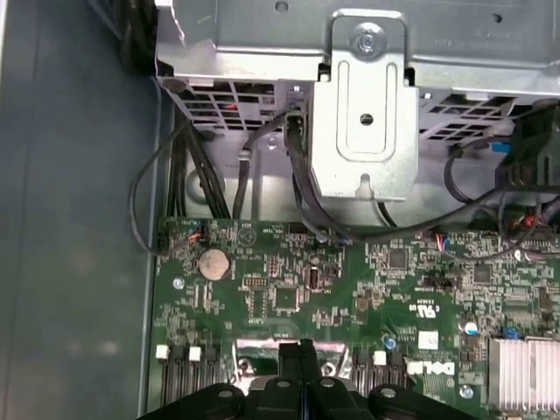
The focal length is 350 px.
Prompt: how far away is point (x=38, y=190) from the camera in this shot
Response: About 11.4 cm

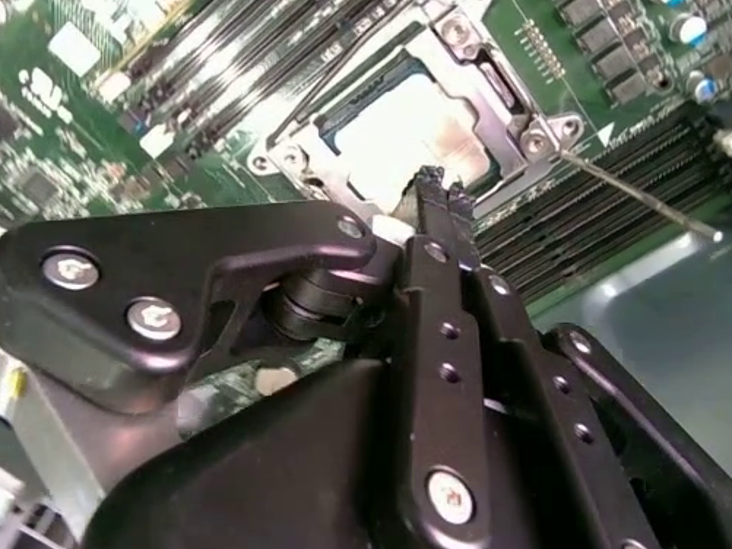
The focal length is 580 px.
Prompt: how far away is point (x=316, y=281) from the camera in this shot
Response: About 10.7 cm

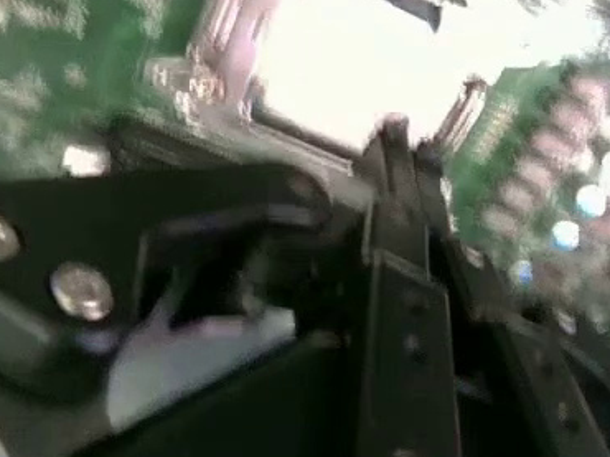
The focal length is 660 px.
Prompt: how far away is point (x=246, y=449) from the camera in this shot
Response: About 6.8 cm

